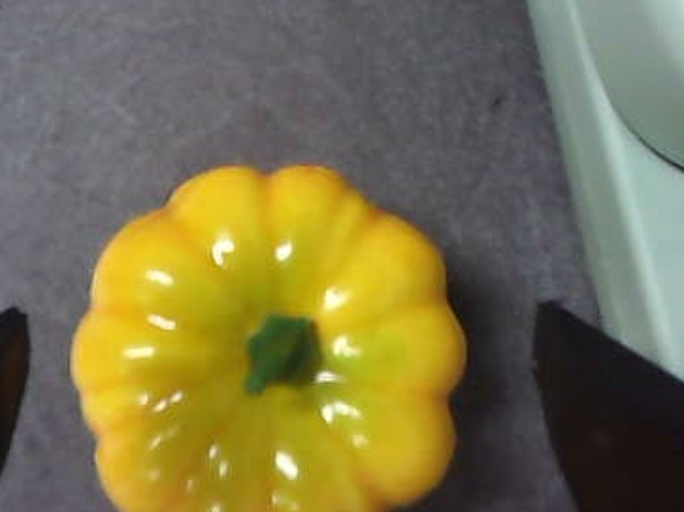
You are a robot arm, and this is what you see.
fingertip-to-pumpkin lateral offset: 0.3 cm to the left
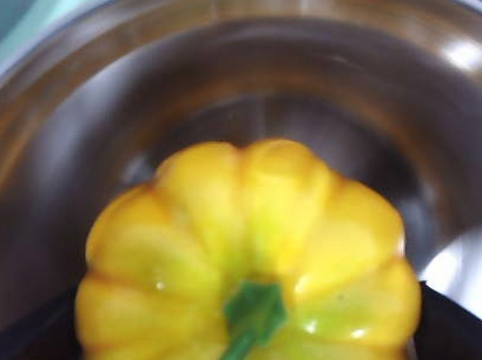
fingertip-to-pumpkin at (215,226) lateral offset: 0.7 cm to the left
